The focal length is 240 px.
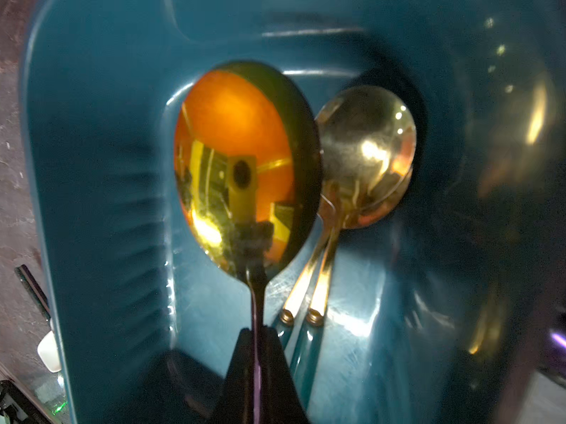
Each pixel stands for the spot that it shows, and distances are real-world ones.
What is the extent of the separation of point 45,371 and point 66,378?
0.272 meters

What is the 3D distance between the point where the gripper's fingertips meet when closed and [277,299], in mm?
47

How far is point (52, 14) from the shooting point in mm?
73

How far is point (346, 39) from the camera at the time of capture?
0.332ft

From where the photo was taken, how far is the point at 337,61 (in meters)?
0.105

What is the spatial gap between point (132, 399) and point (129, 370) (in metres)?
0.018

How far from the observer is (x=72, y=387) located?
12.8cm

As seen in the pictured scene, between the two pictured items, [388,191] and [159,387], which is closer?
[388,191]

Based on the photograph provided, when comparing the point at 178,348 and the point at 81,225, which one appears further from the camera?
the point at 178,348

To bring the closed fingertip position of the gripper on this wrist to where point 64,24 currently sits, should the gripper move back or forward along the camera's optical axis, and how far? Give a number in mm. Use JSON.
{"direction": "back", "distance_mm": 18}

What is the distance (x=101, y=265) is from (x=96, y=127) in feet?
0.248

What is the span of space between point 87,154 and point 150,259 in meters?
0.076

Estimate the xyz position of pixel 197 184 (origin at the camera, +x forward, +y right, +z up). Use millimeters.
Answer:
(77, -29, 9)

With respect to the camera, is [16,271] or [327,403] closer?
[327,403]

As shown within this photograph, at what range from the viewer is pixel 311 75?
4.31 inches

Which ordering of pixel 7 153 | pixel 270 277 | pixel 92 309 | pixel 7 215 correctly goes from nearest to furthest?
pixel 270 277, pixel 92 309, pixel 7 153, pixel 7 215

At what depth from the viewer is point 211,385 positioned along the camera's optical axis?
0.577 ft

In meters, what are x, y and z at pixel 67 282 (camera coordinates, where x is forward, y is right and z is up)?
(0.119, -0.119, -0.036)

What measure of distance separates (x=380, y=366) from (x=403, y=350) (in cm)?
1.5

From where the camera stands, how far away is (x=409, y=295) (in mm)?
120

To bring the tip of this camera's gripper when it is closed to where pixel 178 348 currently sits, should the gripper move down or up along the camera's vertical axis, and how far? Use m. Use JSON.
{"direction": "down", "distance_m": 0.051}

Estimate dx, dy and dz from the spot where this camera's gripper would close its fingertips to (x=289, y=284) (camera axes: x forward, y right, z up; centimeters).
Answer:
(4.3, 1.3, 1.1)

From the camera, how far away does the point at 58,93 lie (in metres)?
0.093

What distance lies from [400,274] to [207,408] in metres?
0.167

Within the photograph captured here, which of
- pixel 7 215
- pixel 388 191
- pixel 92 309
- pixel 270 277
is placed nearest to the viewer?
pixel 270 277

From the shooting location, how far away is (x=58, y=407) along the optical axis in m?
0.294

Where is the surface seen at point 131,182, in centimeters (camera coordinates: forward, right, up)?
(13.7, -9.4, 1.7)
